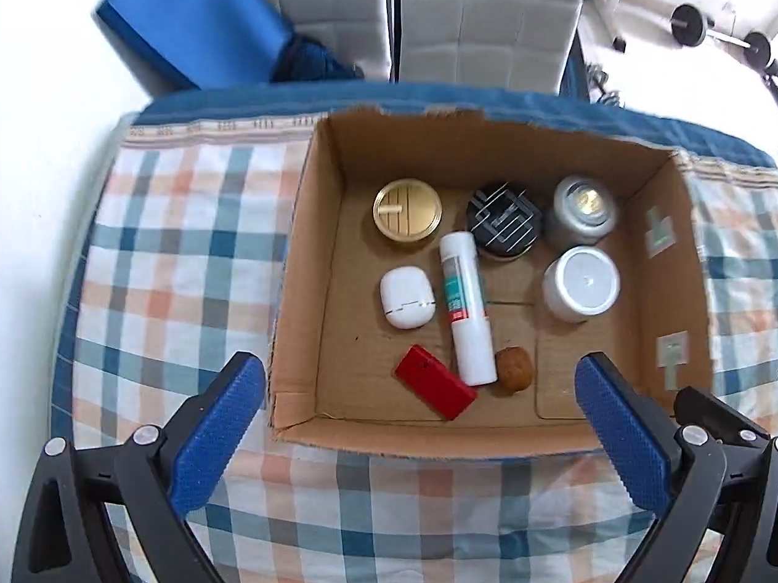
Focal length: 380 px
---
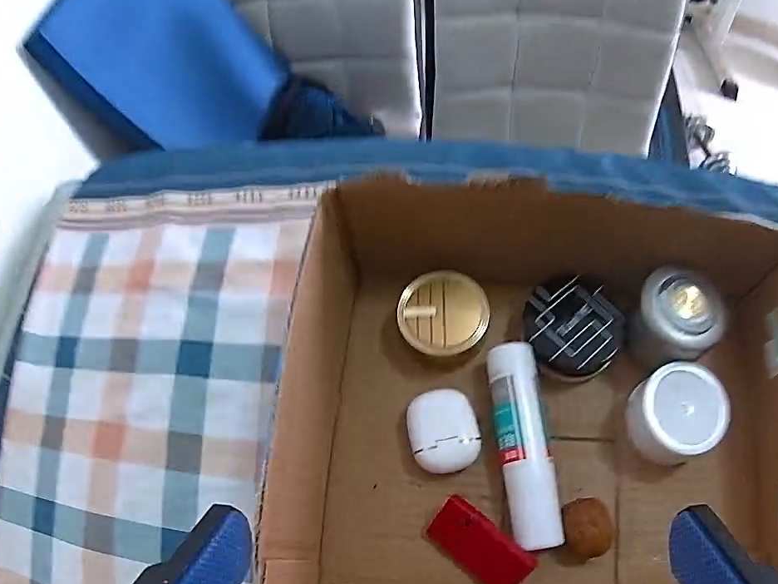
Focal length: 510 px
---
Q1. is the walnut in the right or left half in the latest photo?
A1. right

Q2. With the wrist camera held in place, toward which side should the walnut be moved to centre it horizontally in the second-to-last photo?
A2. left

